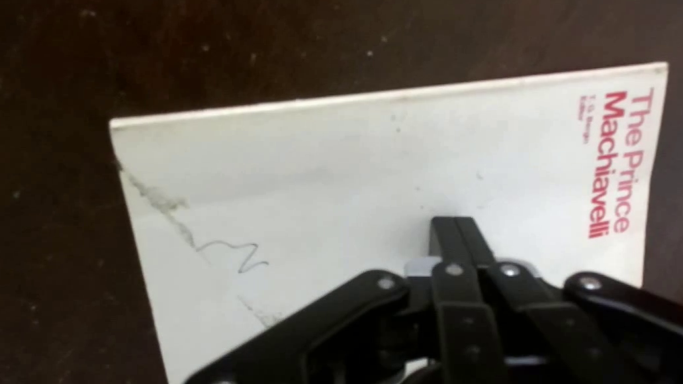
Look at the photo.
Input: For this image, is the camera closer to pixel (x=313, y=335) or not, when compared with pixel (x=358, y=133)? Answer yes or no.
Output: Yes
Input: Who is nearer to the camera, pixel (x=178, y=327) or pixel (x=662, y=202)?
Output: Pixel (x=178, y=327)
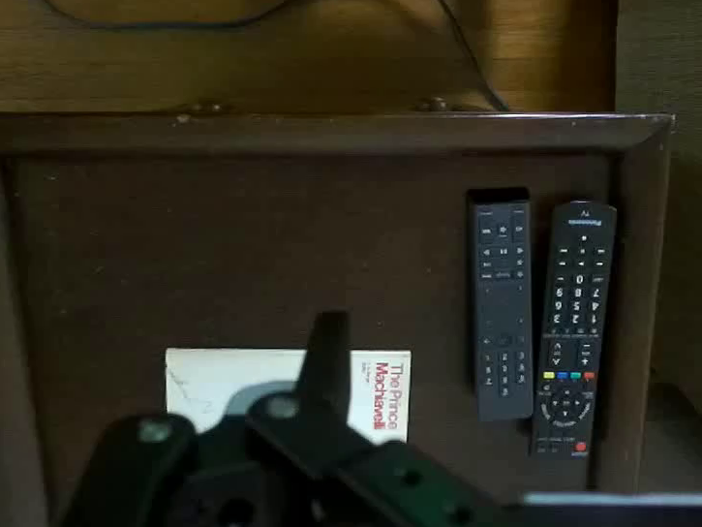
Input: For this image, is the camera closer to pixel (x=141, y=133) or not, when compared with pixel (x=652, y=90)? Answer yes or no.
Output: Yes
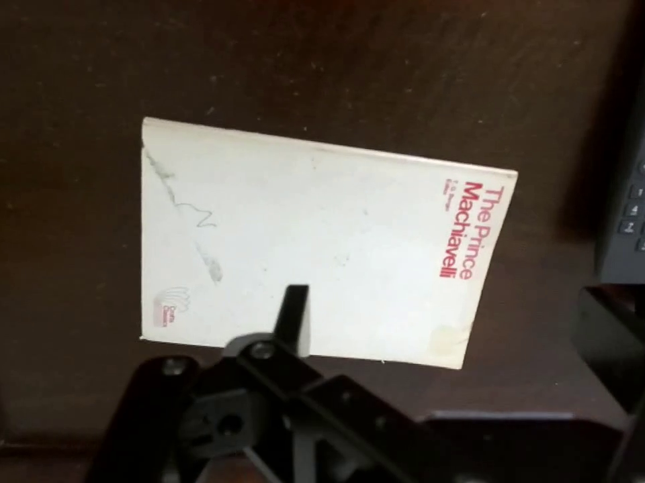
Input: For this image, is the camera closer to pixel (x=371, y=290) or not, when compared with pixel (x=537, y=434)? Answer yes or no.
Output: No
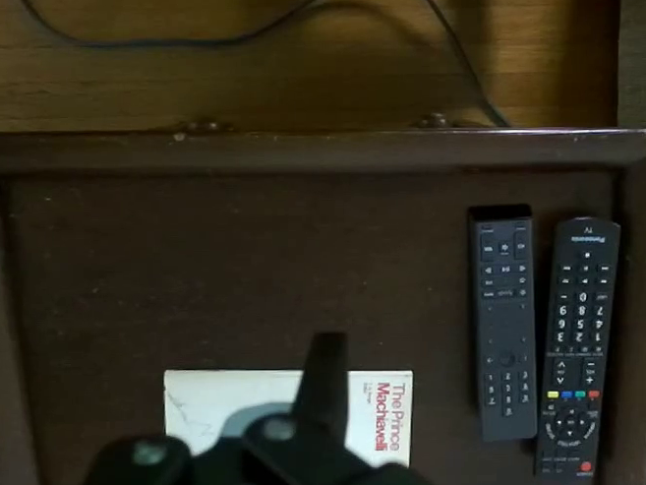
Input: For this image, is the camera closer to pixel (x=420, y=258) or not, when compared with pixel (x=547, y=22)? Answer yes or no.
Output: Yes
